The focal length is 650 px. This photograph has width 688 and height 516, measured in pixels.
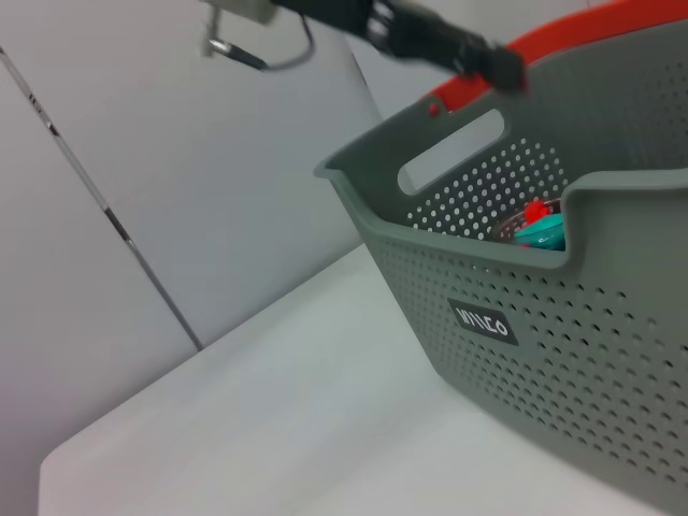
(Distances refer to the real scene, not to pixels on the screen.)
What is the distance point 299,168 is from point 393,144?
0.393 m

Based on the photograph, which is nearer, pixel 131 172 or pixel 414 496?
pixel 414 496

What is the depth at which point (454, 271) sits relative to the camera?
350mm

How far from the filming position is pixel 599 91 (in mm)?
521

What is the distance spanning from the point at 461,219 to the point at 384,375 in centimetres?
15.2

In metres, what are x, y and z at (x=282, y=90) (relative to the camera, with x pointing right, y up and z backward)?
(-0.090, 0.223, -0.853)

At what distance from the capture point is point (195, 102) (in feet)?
2.673

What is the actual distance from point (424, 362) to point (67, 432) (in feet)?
1.736

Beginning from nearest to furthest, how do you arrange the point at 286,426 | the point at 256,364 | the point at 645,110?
1. the point at 645,110
2. the point at 286,426
3. the point at 256,364

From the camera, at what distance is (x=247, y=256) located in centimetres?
88.3

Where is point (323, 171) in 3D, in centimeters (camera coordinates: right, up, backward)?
(-1.9, 6.1, -44.4)

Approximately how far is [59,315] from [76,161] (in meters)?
0.191

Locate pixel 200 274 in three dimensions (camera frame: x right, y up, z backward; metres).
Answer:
(-0.200, -0.018, -0.864)

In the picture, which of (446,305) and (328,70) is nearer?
(446,305)

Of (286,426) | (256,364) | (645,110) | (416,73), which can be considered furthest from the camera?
(416,73)

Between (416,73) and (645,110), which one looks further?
(416,73)

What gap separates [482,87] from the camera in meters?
0.526

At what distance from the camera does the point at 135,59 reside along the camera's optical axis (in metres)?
0.779

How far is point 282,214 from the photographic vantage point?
2.914 ft

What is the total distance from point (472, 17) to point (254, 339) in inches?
18.07

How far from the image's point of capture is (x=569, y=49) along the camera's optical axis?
1.707 feet

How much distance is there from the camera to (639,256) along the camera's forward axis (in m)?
0.226

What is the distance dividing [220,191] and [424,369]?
16.56 inches
